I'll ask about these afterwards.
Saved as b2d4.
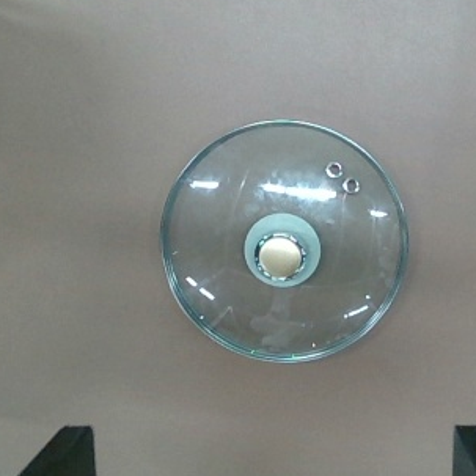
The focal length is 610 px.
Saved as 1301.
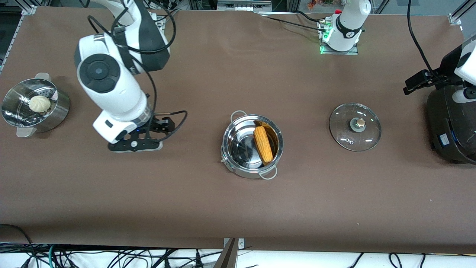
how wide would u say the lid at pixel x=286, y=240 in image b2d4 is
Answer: 23.8 centimeters
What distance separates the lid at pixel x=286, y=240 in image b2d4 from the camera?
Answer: 54.1 centimeters
